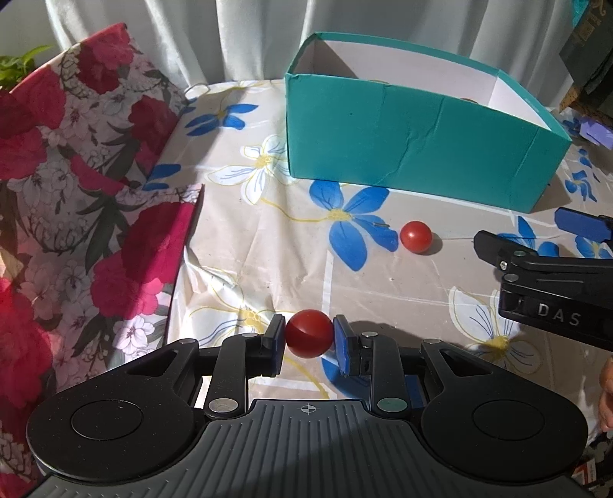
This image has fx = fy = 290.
Input: Could you estimate how far point (477, 362) is from the camera?
A. 0.07 m B. 0.11 m
Output: A
Input: How far off is point (230, 19) from whoever took this picture?
A. 1.12 m B. 0.33 m C. 2.08 m D. 0.61 m
Output: B
Input: please estimate depth for point (197, 240)
A. 0.36 m B. 0.54 m C. 0.24 m D. 0.16 m
Output: C
